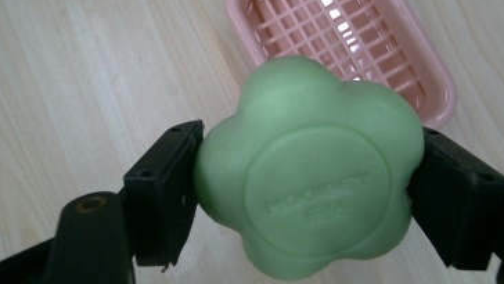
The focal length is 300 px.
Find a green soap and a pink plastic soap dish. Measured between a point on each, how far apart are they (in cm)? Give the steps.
Green soap: pixel (308, 161), depth ≈ 6.9 cm
Pink plastic soap dish: pixel (317, 6), depth ≈ 17.4 cm
Gap across the image ≈ 7.7 cm
Depth gap = 17.4 - 6.9 = 10.5 cm
Total distance = sqrt(gap across the image^2 + depth gap^2) = sqrt(7.7^2 + 10.5^2) = 13.0 cm
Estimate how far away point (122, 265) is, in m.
0.05
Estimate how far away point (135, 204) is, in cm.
6.6
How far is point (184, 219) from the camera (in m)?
0.08
